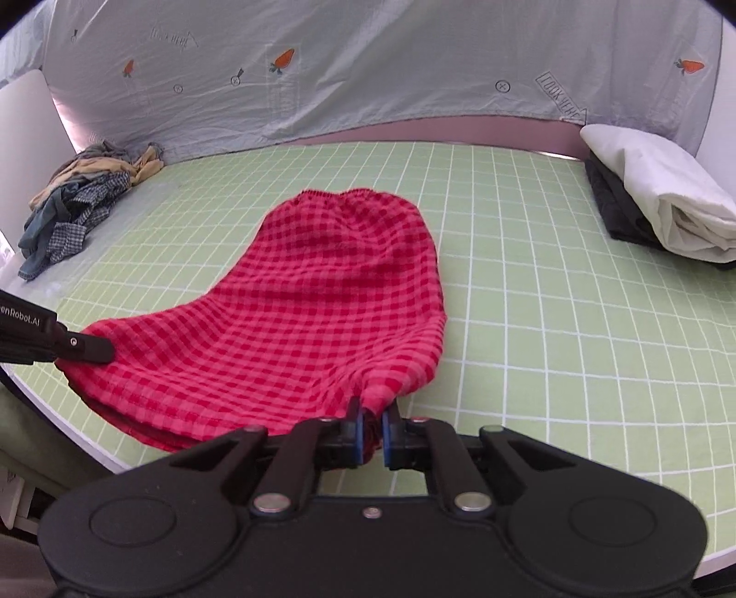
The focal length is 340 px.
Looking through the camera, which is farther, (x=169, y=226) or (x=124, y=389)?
(x=169, y=226)

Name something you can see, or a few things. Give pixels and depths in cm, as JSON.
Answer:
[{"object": "grey printed cloth", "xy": [368, 69], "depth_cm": 53.3}, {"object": "green grid mat", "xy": [552, 322], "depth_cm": 31.0}]

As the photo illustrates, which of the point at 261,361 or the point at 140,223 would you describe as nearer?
the point at 261,361

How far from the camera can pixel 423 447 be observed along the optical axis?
9.0 centimetres

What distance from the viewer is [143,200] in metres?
0.632

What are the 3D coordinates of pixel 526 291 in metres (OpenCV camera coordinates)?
(0.159, -0.031, 0.338)

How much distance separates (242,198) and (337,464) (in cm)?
56.0

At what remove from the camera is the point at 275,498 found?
56 millimetres

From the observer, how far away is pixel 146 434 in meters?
0.172

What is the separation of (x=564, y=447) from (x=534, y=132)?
0.600m

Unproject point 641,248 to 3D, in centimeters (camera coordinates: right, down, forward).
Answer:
(37.8, -10.4, 37.1)

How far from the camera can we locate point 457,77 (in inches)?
20.57

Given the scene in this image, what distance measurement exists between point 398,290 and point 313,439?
25.4 cm

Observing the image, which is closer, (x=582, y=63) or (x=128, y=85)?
(x=582, y=63)

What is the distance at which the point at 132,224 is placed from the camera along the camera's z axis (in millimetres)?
558

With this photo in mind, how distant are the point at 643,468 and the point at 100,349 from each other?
41.9 cm

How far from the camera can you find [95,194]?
56.8 cm

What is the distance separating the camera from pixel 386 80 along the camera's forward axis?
55.3cm
